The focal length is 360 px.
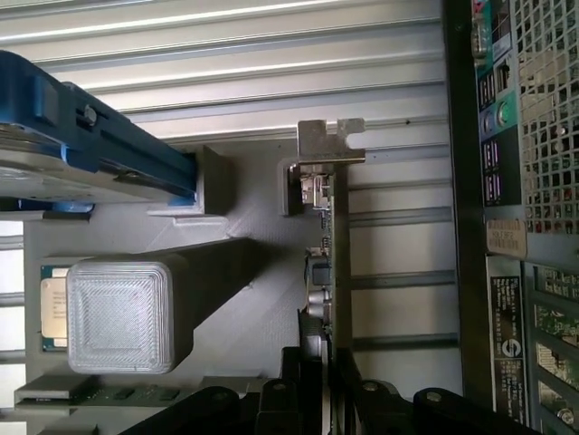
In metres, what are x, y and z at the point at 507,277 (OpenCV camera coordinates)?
(0.123, 0.031, 0.199)

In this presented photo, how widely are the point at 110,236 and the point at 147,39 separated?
0.136 m

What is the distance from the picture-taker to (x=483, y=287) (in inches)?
7.89

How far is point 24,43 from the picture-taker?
25.0 centimetres

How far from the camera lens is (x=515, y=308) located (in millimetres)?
198

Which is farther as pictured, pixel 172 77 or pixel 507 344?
pixel 172 77

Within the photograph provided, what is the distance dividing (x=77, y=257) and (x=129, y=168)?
13.9cm

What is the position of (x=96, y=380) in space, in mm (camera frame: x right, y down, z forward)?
(-126, 104, 232)

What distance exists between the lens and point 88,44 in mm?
245

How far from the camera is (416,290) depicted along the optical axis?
224 mm

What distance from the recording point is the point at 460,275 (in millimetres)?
203

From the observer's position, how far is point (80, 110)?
0.103 meters

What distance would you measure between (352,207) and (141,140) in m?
0.134

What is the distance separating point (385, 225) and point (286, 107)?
0.100 metres

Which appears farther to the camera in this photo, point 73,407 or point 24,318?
point 24,318

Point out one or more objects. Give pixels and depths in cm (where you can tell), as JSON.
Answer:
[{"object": "grey holder tray", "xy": [243, 299], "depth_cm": 22.7}, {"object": "gpu", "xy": [332, 235]}]

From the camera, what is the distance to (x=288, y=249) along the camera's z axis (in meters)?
0.226

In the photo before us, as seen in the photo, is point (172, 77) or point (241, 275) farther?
point (172, 77)
